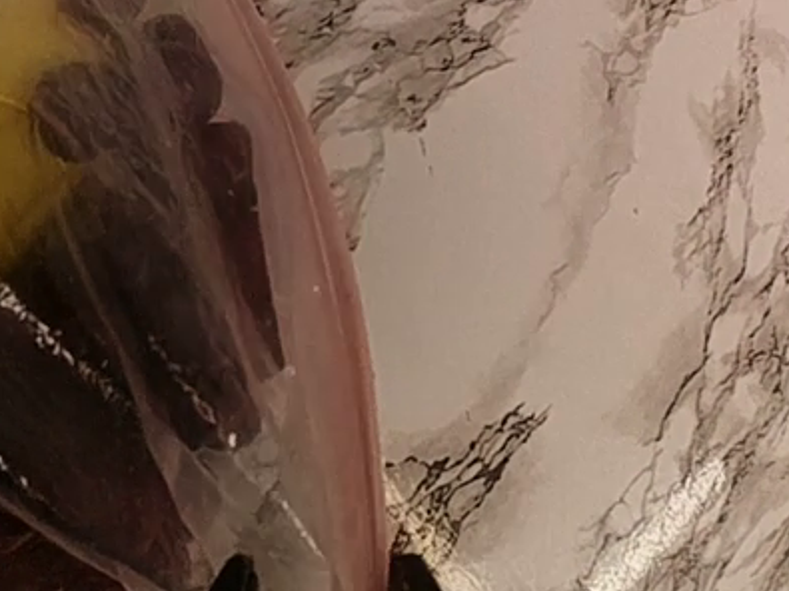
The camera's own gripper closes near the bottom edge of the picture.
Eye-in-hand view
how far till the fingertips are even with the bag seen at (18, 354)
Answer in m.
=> about 0.088 metres
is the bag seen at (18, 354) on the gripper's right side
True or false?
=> false
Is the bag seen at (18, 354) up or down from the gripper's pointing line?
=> down
